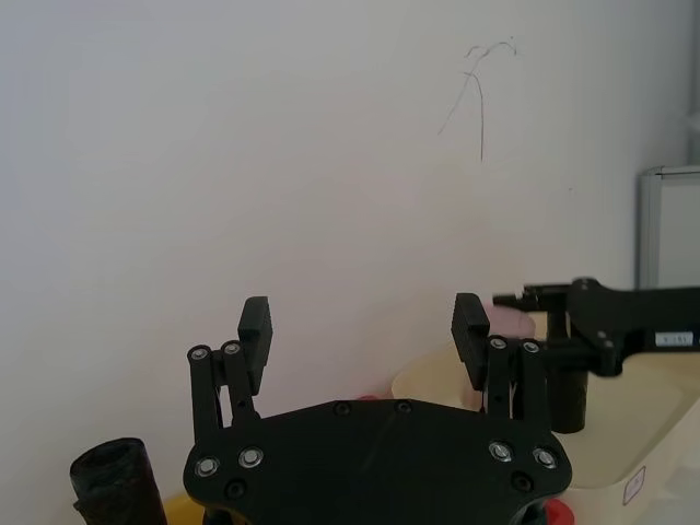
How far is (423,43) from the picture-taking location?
0.451 meters

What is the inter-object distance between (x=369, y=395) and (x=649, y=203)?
78.9cm

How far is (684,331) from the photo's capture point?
0.272m

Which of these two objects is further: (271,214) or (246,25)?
(271,214)

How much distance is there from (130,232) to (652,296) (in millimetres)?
381

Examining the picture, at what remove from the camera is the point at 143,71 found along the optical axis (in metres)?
0.305

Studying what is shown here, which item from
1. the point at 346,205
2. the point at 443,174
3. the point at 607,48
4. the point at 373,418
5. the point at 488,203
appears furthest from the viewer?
the point at 607,48

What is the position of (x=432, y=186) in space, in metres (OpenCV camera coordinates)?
(0.098, -0.091, 0.506)

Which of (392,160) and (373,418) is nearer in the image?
(373,418)

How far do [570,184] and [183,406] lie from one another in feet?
2.170

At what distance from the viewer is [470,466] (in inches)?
4.05

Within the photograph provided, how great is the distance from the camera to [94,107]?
0.292 m

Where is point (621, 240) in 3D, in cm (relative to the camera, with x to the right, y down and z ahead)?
(57.1, -5.0, 89.3)

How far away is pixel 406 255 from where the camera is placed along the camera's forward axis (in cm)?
51.4

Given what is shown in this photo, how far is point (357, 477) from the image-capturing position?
0.102 meters

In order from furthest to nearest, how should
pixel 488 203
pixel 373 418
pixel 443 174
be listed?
pixel 488 203
pixel 443 174
pixel 373 418

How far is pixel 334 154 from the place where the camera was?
41.7 cm

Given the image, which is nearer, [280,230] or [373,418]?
[373,418]

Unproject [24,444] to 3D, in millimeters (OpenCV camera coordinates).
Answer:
(-231, 128, 303)

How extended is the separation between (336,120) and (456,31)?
192 millimetres

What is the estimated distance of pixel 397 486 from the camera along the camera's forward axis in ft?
0.326

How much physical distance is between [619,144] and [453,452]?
89.3cm

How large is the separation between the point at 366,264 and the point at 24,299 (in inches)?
12.22
